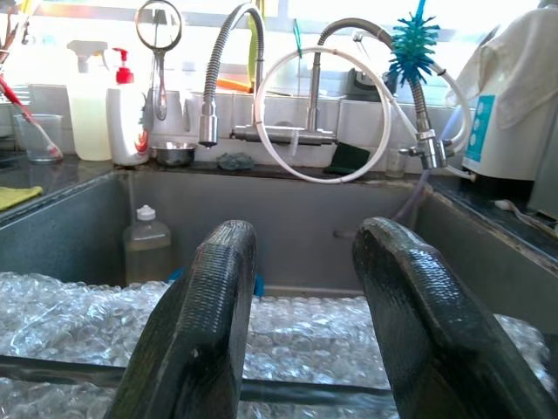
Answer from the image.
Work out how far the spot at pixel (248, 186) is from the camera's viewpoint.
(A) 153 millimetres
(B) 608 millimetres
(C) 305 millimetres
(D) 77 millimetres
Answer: B
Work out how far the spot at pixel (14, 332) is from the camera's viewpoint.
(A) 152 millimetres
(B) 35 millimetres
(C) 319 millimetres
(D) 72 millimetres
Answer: A
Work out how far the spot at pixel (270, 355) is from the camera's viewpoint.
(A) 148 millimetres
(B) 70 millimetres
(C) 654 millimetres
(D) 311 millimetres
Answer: A
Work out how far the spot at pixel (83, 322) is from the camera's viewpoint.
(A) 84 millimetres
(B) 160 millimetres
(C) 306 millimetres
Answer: B
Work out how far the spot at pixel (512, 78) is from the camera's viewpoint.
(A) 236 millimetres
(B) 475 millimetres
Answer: B
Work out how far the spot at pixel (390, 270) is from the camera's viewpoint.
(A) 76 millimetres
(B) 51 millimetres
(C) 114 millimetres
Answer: A
